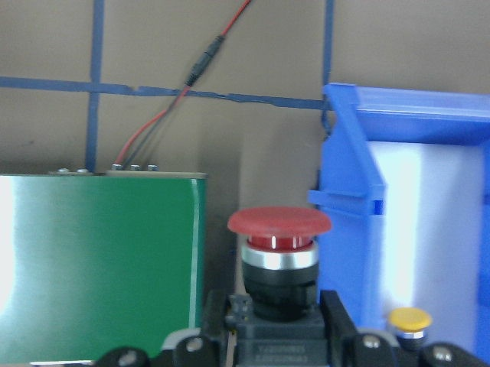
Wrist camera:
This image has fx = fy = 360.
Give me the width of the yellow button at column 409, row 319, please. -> 1.5 inches
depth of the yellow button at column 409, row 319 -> 13.7 inches
